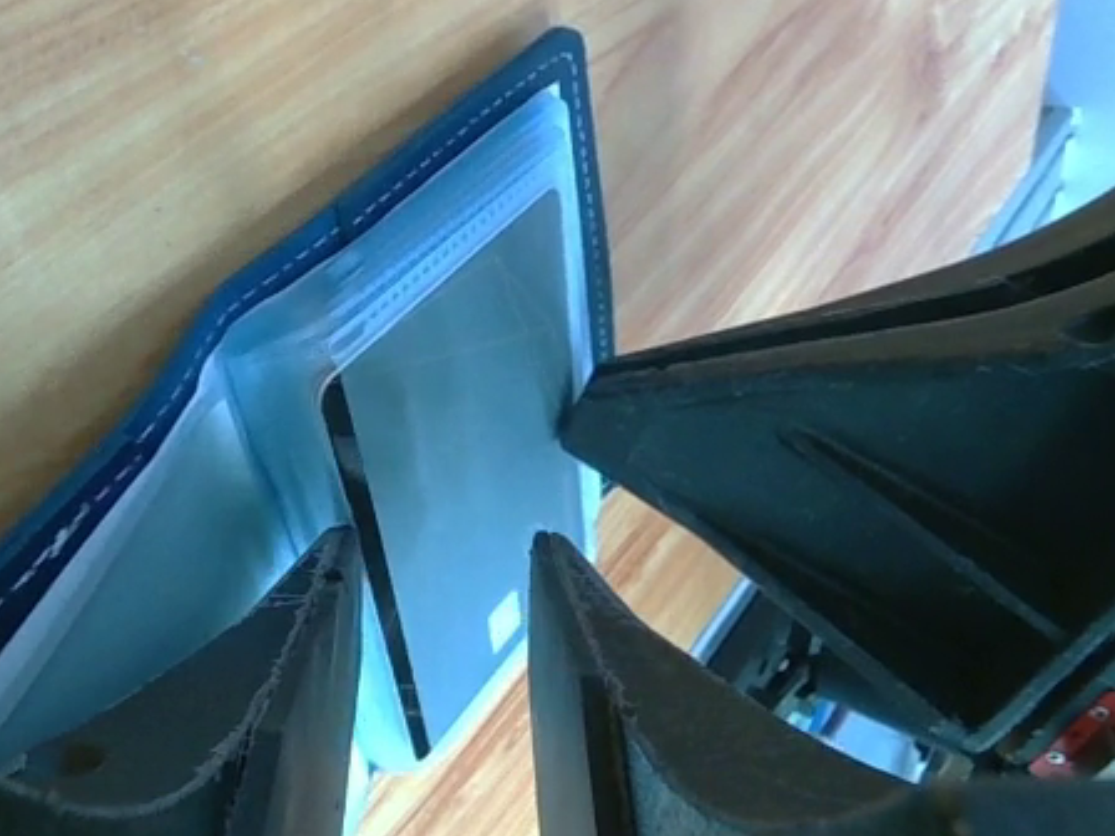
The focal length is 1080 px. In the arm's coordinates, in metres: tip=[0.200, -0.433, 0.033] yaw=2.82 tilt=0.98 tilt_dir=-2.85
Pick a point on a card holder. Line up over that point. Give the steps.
Card holder: pixel (377, 369)
Spot straight below the gripper: (312, 496)
Gap right in the image ~ 0.001 m
Gap up in the image ~ 0.023 m
Image right, in the arm's axes = (cos(yaw), sin(yaw)) = (cos(2.82), sin(2.82)) = (-0.949, 0.316)
Image up, in the arm's axes = (-sin(yaw), cos(yaw)) = (-0.316, -0.949)
Move = gap right * image right + gap up * image up = 0.001 * (-0.949, 0.316) + 0.023 * (-0.316, -0.949) = (-0.008, -0.022) m
Target = tip + move = (0.200, -0.433) + (-0.008, -0.022) = (0.192, -0.455) m
Length of the move = sqrt((-0.008)**2 + (-0.022)**2) = 0.023 m
Lined up to begin with (within 0.02 m)? 0.023 >= 0.02, so no
